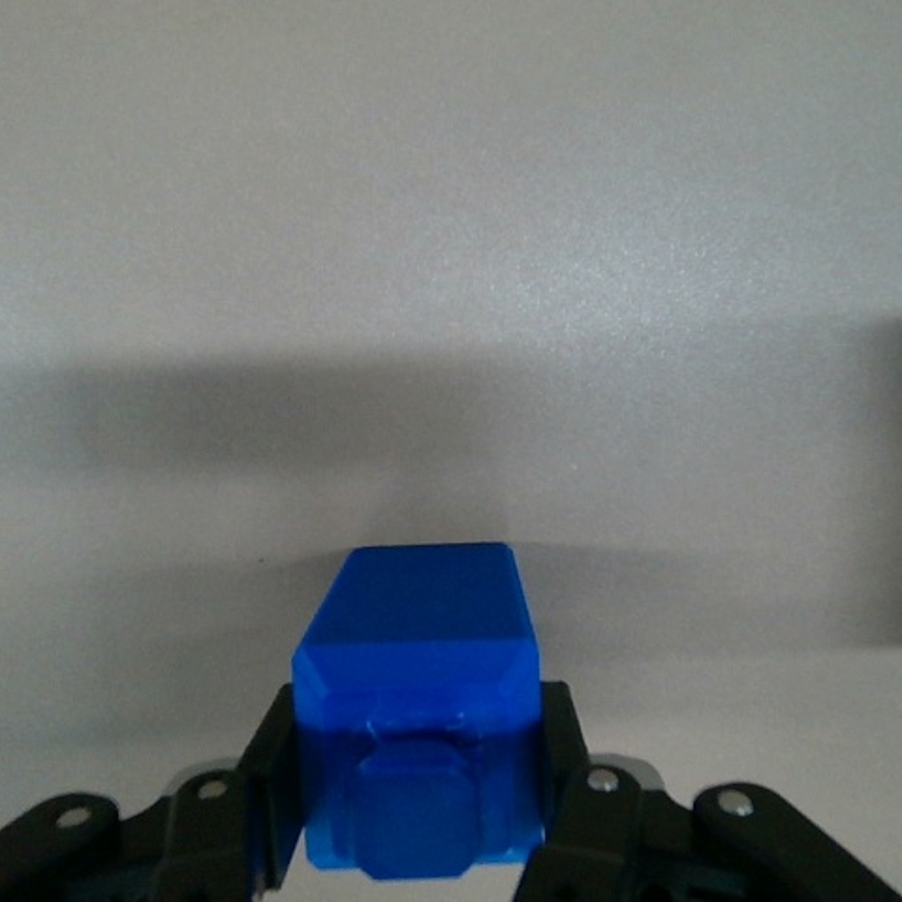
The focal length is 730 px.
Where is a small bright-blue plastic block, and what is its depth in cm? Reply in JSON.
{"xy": [416, 662], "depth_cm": 13.3}
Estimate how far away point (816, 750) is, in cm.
21.1
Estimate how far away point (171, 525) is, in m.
0.197
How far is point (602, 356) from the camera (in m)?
0.196
